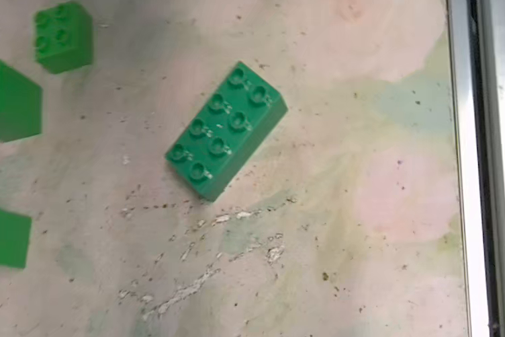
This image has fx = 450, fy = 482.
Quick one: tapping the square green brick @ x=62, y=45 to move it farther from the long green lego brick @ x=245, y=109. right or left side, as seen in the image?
right
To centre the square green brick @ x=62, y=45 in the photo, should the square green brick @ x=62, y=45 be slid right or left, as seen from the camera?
right
